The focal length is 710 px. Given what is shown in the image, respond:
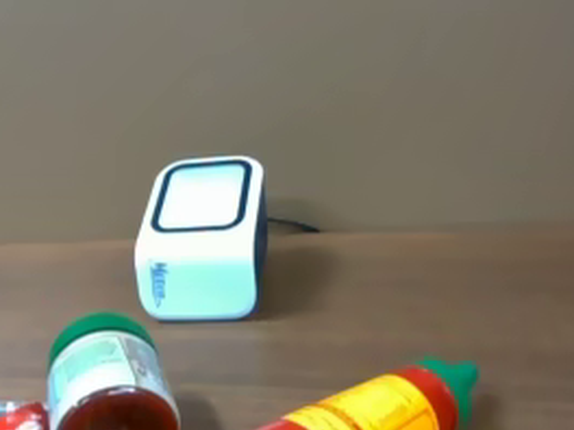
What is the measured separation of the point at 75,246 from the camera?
67.1cm

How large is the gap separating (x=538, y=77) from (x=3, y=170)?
48.0 cm

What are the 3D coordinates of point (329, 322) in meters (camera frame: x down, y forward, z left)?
(0.076, 0.496, -0.028)

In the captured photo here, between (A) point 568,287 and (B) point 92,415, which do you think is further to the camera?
(A) point 568,287

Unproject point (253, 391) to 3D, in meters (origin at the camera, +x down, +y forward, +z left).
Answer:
(0.109, 0.426, 0.021)

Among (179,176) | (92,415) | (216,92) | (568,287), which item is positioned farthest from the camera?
(216,92)

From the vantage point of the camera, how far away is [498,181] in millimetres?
600

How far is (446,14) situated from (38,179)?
393mm

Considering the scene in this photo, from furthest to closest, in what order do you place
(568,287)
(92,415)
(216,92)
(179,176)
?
(216,92)
(179,176)
(568,287)
(92,415)

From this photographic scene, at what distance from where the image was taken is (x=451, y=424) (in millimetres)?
349

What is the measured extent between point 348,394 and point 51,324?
0.291m

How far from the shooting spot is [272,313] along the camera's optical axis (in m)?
0.513

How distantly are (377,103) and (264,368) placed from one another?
24.9cm

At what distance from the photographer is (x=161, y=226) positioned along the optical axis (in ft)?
1.701

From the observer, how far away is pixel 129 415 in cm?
34.2

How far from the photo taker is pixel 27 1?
23.45 inches

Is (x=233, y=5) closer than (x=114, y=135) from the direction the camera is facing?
Yes

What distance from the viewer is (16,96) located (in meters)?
0.634

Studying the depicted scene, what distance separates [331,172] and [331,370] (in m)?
0.222

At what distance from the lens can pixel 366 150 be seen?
0.607m

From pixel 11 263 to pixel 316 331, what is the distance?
0.328 metres

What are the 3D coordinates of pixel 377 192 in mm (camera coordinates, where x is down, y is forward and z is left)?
(-19, 621, -75)
